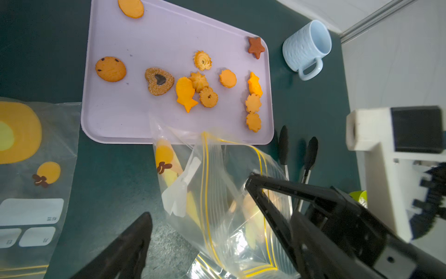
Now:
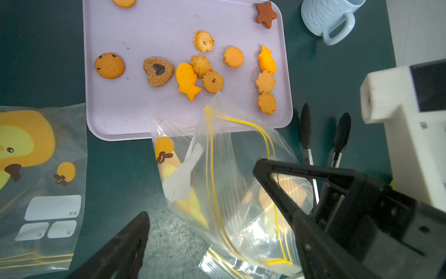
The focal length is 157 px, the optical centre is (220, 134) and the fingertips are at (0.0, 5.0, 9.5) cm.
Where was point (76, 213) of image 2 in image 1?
[56, 218]
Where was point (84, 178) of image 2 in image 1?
[71, 180]
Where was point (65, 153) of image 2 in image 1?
[50, 152]
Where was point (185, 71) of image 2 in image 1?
[184, 84]
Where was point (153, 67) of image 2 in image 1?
[155, 77]
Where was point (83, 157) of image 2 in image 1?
[72, 158]
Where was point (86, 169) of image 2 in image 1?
[74, 171]
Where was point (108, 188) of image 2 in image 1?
[94, 192]
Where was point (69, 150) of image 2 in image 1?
[56, 149]
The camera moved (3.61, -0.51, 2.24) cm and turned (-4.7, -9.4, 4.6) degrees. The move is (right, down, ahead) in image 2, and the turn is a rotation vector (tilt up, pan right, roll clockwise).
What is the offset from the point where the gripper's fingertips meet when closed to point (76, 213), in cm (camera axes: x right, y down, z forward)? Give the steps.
Same point in image 1: (56, 218)
Lens distortion: small
Without the rotation = (56, 218) rotated by (4.7, 9.4, -4.6) degrees = (112, 202)
Shift in x = 112 - 76 = 36 px
Pixels from centre = 112 - 220 = -108 px
Depth = (focal length * move right - pixels from centre * move ahead) / shift = (157 * 3.61 - (-108) * 2.24) / 36 = (566.77 - (-241.92)) / 36 = 808.69 / 36 = 22.5 cm
Right of the camera ≈ -20.8 cm
Down from the camera ≈ 10.6 cm
Offset = (right, down, depth) - fingertips = (-20.8, 10.6, 22.5) - (0.0, 5.0, 9.5) = (-20.8, 5.6, 13.0) cm
Between the fingers? no
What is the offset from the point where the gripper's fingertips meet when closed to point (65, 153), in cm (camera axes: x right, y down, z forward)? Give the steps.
Same point in image 1: (50, 152)
Lens distortion: small
Without the rotation = (50, 152) rotated by (4.7, 9.4, -4.6) degrees = (100, 148)
Shift in x = 100 - 65 = 35 px
Pixels from centre = 100 - 220 = -120 px
Depth = (focal length * move right - pixels from centre * move ahead) / shift = (157 * 3.61 - (-120) * 2.24) / 35 = (566.77 - (-268.8)) / 35 = 835.57 / 35 = 23.9 cm
Right of the camera ≈ -23.8 cm
Down from the camera ≈ 2.7 cm
Offset = (right, down, depth) - fingertips = (-23.8, 2.7, 23.9) - (0.0, 5.0, 9.5) = (-23.8, -2.3, 14.4) cm
Between the fingers? no
